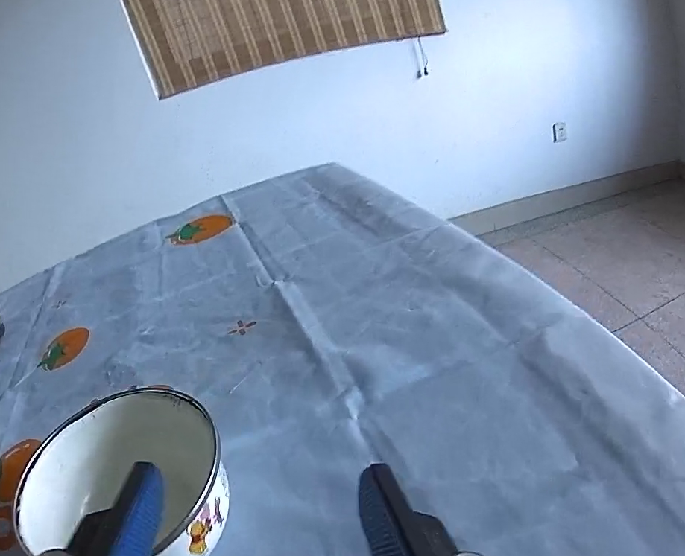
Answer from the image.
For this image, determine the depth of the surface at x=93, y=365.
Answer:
The depth is 327 mm.
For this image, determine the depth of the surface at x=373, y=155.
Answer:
The depth is 1862 mm.
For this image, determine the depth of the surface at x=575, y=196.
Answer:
The depth is 2310 mm.
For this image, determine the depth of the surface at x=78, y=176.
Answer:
The depth is 1471 mm.
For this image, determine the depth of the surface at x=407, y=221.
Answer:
The depth is 437 mm.
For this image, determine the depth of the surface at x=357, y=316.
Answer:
The depth is 318 mm.
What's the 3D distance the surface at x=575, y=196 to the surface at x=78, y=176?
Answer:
roughly 2409 mm
